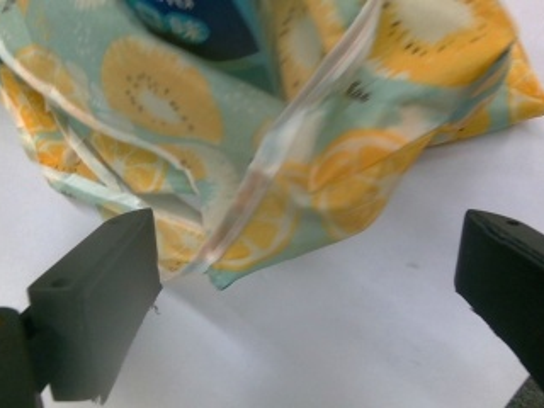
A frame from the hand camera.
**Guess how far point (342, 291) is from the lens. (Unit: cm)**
It's roughly 20.0 cm from the lens.

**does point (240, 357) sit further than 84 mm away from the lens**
Yes.

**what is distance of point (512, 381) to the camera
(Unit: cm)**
It's about 18.3 cm away.

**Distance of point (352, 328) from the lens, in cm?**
It's 19.6 cm away.

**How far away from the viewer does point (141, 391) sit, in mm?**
That's 202 mm.

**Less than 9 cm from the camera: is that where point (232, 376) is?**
No.

